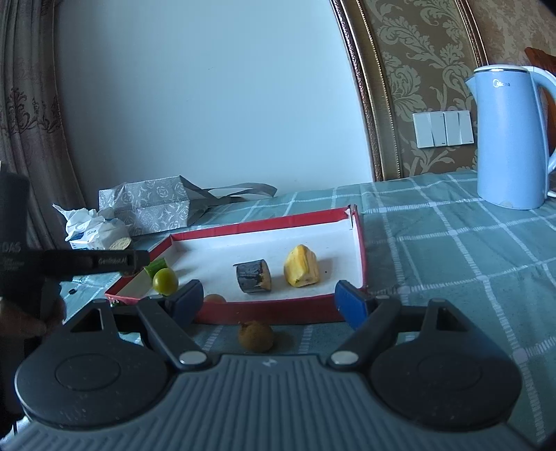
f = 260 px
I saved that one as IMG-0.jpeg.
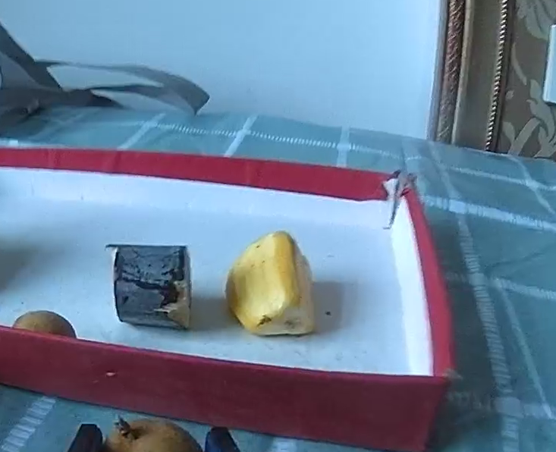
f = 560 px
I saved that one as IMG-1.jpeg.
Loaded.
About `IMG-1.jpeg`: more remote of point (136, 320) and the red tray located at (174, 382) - point (136, 320)
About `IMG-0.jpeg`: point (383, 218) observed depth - 380 mm
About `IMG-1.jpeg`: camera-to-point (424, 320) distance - 236 mm
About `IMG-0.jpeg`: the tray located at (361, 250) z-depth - 257 mm
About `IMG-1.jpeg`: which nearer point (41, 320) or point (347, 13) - point (41, 320)
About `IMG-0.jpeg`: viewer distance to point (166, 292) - 302 mm
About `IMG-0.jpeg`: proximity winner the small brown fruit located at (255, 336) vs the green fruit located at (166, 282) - the small brown fruit
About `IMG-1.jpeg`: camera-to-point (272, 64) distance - 712 mm
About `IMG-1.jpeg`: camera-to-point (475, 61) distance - 590 mm
